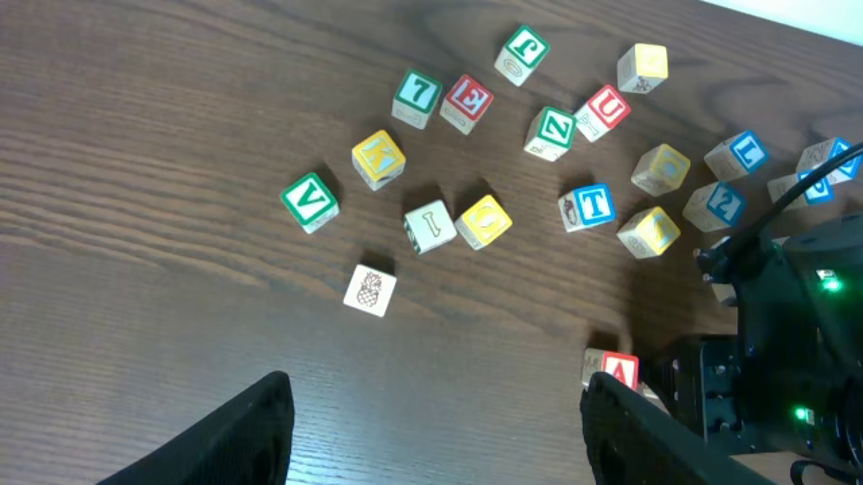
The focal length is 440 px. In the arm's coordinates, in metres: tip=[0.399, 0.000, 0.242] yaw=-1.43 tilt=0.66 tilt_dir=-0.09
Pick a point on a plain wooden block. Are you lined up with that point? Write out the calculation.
Plain wooden block: pixel (664, 166)
Going straight down, the gripper lands at: (376, 343)
Offset right in the image ≈ 0.232 m
Offset up in the image ≈ 0.145 m
Image right, in the arm's axes = (cos(yaw), sin(yaw)) = (cos(-1.43), sin(-1.43)) = (0.140, -0.990)
Image up, in the arm's axes = (-sin(yaw), cos(yaw)) = (0.990, 0.140)
Move = offset right * image right + offset up * image up = 0.232 * (0.140, -0.990) + 0.145 * (0.990, 0.140) = (0.176, -0.209) m
New position = tip + move = (0.399, 0.000) + (0.176, -0.209) = (0.575, -0.209) m
Distance to move = sqrt(0.176^2 + (-0.209)^2) = 0.273 m
Lined up (within 0.02 m)? 0.273 >= 0.02, so no
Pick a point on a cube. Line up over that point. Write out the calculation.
Cube: pixel (310, 202)
Going straight down, the gripper lands at: (376, 343)
Offset right in the image ≈ -0.051 m
Offset up in the image ≈ 0.100 m
Image right, in the arm's axes = (cos(yaw), sin(yaw)) = (cos(-1.43), sin(-1.43)) = (0.140, -0.990)
Image up, in the arm's axes = (-sin(yaw), cos(yaw)) = (0.990, 0.140)
Move = offset right * image right + offset up * image up = -0.051 * (0.140, -0.990) + 0.100 * (0.990, 0.140) = (0.092, 0.064) m
New position = tip + move = (0.399, 0.000) + (0.092, 0.064) = (0.491, 0.064) m
Distance to move = sqrt(0.092^2 + 0.064^2) = 0.112 m
Already lined up (within 0.02 m)? 0.112 >= 0.02, so no
